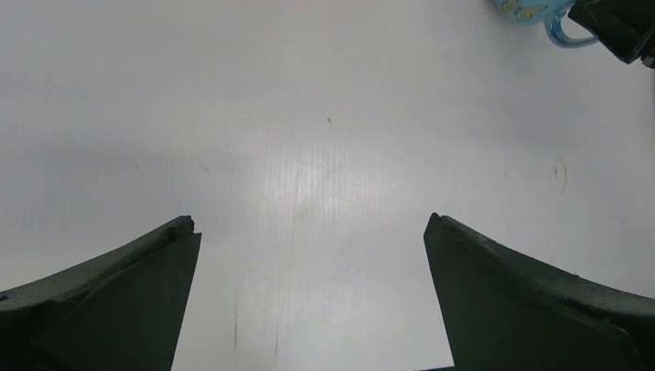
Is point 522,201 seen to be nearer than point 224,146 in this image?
No

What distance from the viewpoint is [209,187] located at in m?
0.364

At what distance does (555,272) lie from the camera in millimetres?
94

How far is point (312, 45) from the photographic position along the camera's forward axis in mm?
386

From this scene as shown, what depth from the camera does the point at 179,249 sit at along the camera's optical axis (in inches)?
4.97

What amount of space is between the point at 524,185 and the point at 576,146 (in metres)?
0.096

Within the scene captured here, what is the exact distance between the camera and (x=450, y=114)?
44.0 centimetres

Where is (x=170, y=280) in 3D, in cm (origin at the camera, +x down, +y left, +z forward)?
(2.9, 4.8, 11.9)

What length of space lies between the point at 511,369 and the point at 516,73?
0.454 meters

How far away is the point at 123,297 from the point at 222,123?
0.290m

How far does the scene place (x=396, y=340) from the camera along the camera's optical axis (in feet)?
1.426

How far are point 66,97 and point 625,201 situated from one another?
66.4cm

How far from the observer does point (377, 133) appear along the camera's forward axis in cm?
41.4

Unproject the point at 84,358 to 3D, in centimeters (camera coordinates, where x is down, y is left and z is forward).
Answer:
(3.3, 4.7, 7.5)

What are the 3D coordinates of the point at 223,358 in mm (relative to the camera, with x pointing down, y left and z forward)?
(165, 99, 378)

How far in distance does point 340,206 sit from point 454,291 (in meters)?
0.284

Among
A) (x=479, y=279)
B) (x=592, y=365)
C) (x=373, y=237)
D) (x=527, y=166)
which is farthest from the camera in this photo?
(x=527, y=166)

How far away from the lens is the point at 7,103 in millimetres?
310

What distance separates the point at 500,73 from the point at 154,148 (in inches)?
15.17

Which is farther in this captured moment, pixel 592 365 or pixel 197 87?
pixel 197 87

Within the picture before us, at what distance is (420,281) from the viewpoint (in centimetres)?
44.0

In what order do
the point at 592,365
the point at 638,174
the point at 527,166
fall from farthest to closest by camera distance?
the point at 638,174 → the point at 527,166 → the point at 592,365
